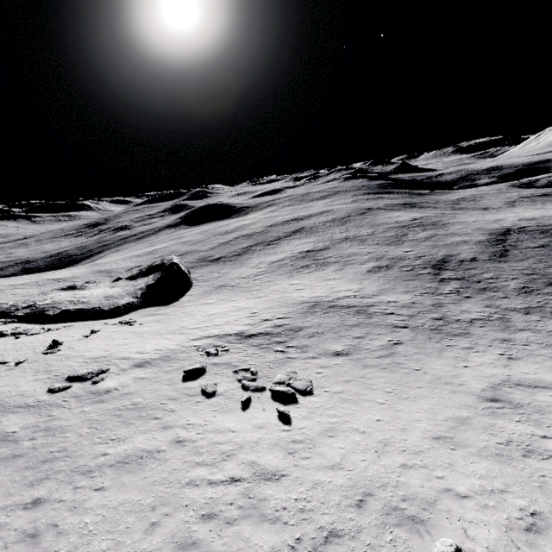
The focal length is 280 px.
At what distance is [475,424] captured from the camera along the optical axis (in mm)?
11602

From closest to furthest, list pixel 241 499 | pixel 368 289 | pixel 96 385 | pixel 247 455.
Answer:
pixel 241 499 < pixel 247 455 < pixel 96 385 < pixel 368 289

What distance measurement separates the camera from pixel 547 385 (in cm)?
1459

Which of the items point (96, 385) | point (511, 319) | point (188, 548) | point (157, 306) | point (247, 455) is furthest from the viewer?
point (157, 306)

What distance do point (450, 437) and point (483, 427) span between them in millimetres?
1857

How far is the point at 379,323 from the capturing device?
22.4 metres

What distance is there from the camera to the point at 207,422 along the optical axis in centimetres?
1182

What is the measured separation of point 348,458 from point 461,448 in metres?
4.33

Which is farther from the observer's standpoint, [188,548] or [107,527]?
[107,527]

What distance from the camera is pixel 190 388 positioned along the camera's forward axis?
48.0 feet

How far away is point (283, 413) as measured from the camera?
12047mm

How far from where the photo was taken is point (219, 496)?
833 centimetres

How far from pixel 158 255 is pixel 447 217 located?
74576 millimetres

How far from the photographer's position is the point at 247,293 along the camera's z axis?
36625 mm

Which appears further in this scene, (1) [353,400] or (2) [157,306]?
(2) [157,306]

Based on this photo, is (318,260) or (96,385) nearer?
(96,385)

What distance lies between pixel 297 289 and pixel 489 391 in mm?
22271

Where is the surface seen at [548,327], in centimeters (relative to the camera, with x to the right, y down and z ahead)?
(2106, 397, 2136)

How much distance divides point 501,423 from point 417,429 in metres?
3.79

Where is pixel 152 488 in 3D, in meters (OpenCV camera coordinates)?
(-3.89, 6.67, 8.66)

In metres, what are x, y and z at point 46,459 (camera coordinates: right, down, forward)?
(-8.32, 6.64, 9.99)

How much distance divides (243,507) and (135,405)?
7.73 metres

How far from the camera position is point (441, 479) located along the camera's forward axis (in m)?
8.91
